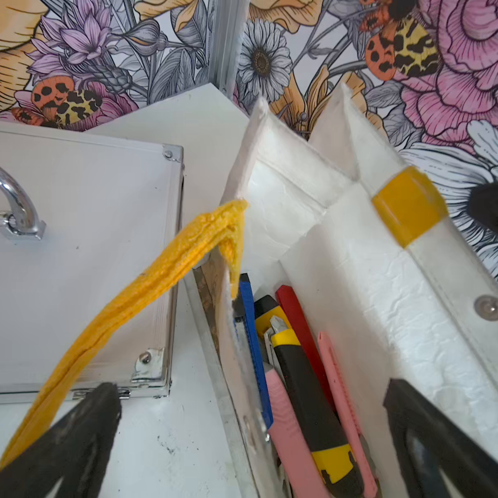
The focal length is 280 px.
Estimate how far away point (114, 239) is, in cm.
17.8
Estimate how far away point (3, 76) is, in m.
0.315
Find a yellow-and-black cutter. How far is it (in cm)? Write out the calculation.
Position in the image: (337, 447)
Edge pixels: (296, 415), (328, 401)
Size in pixels = √((328 − 296)² + (415 − 401)²) = 35 px
Real size ≈ 3.3 cm
Distance = focal length × real size ÷ size in pixels = 280 × 3.3 ÷ 35 = 26.4 cm
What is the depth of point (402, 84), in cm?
38.3
